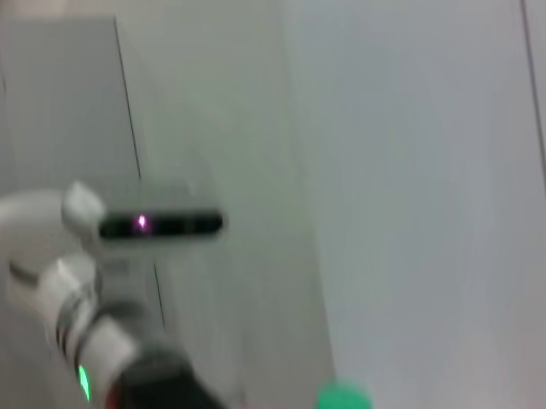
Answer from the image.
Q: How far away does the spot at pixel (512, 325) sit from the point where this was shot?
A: ~68.5 centimeters.
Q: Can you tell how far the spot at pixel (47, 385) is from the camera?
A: ~204.1 centimeters.
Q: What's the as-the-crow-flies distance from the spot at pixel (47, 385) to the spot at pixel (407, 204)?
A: ~161.7 centimeters.
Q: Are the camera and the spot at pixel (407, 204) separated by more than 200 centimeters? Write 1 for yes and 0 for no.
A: 0
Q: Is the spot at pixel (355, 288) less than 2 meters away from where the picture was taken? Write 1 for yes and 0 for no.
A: 1
